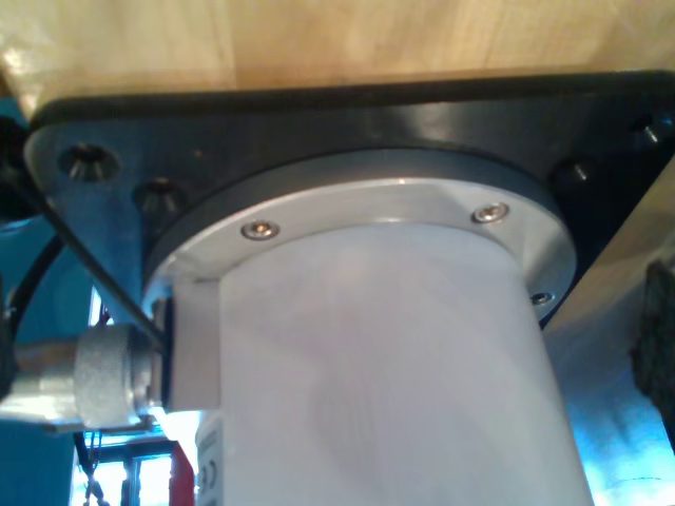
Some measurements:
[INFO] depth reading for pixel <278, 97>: 13.0cm
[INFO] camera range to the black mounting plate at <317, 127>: 13.3cm
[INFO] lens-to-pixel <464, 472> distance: 13.7cm
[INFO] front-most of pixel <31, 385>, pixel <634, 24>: pixel <634, 24>
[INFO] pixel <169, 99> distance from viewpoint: 12.8cm
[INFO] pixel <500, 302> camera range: 15.6cm
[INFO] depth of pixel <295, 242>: 15.0cm
